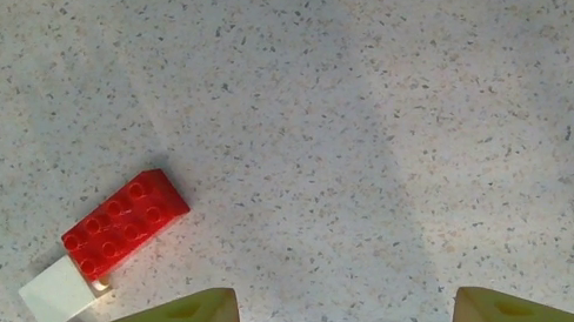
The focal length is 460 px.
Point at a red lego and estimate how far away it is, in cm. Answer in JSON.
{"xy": [146, 205], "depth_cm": 25.2}
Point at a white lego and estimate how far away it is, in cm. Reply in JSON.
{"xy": [58, 294], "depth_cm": 26.1}
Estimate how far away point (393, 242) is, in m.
0.26
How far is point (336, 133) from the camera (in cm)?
26.0
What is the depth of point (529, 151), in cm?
24.9
